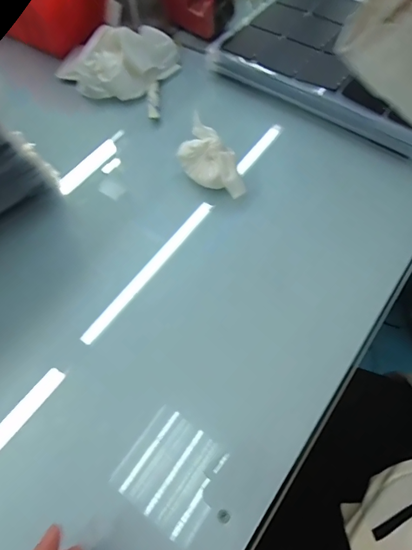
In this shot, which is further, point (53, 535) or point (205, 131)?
point (205, 131)

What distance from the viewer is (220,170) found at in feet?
1.219

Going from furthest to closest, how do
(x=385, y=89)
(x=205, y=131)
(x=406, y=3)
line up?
(x=205, y=131), (x=385, y=89), (x=406, y=3)

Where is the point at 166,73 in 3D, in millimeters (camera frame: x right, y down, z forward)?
(-49, -250, 480)

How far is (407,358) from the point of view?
707mm

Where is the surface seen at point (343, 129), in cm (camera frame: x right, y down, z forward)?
(14.7, -15.5, 41.4)

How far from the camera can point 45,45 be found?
50.4cm

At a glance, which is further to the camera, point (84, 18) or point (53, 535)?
point (84, 18)

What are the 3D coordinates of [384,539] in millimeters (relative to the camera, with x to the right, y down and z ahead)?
(144, 213, 312)

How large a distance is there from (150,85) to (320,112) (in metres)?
0.202

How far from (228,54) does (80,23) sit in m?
0.200

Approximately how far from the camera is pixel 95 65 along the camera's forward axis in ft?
1.499

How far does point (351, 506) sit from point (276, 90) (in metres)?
0.428

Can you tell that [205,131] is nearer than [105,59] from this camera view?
Yes

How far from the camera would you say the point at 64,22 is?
1.597 ft

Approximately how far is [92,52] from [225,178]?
0.790 feet

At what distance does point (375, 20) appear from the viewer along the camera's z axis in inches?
8.69

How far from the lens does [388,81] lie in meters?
0.257

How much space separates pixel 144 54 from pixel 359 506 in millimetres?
532

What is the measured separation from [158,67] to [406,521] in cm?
53.0

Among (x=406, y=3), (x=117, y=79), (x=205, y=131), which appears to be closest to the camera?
(x=406, y=3)

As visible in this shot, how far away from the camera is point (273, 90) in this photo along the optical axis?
1.418 feet

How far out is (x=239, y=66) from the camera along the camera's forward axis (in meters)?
0.444
